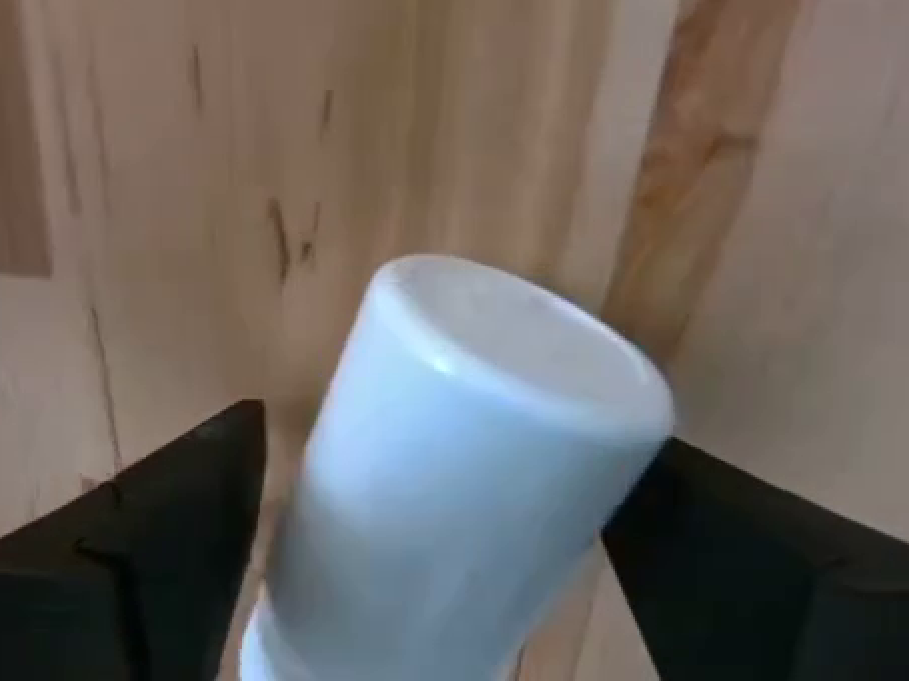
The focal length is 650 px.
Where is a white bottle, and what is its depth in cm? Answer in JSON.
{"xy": [492, 432], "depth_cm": 6.9}
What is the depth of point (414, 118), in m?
0.095
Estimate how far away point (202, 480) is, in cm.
7.7
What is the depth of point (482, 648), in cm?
8.3
